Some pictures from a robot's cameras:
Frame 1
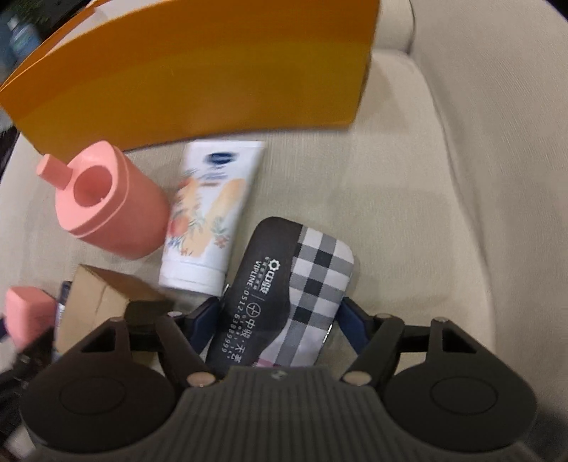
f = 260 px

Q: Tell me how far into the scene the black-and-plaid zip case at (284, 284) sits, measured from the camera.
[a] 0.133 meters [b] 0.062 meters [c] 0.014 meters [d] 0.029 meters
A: a
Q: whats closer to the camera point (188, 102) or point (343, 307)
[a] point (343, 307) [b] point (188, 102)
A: a
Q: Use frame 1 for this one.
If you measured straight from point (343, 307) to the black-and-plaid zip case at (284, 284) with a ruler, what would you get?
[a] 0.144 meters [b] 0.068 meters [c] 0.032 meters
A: c
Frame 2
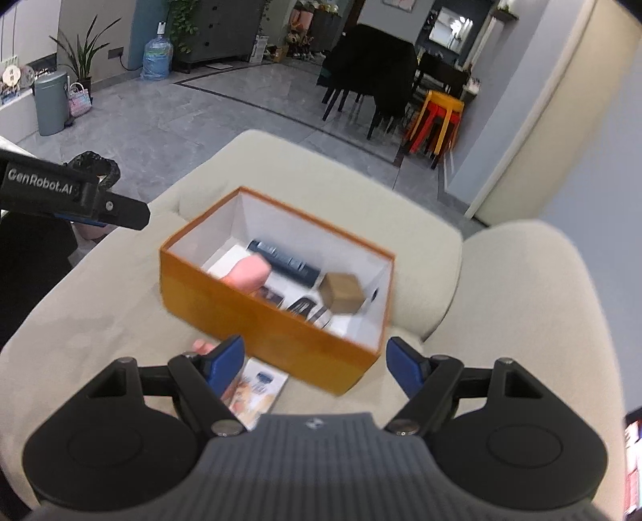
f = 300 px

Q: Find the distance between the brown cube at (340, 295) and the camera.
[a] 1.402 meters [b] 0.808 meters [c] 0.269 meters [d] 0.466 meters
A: d
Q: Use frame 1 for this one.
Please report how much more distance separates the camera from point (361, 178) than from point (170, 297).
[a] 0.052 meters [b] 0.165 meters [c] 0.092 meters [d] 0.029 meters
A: d
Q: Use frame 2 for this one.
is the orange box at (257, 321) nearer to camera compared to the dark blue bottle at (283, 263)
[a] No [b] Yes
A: b
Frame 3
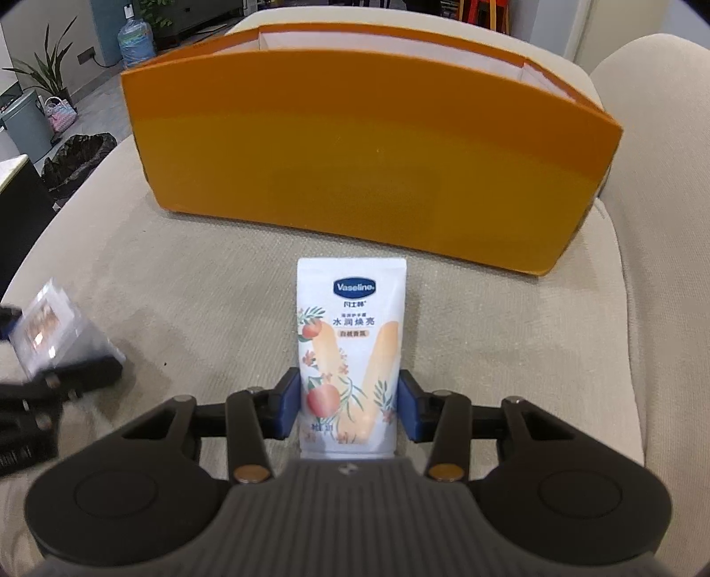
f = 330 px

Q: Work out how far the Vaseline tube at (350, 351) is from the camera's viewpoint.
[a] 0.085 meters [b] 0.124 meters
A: b
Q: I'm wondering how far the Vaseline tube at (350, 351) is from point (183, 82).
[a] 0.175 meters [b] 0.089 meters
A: a
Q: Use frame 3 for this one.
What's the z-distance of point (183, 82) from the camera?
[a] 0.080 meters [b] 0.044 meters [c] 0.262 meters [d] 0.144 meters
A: d
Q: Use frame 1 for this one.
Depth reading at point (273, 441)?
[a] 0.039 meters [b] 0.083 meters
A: a
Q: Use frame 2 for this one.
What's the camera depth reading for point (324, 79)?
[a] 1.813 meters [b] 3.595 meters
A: a
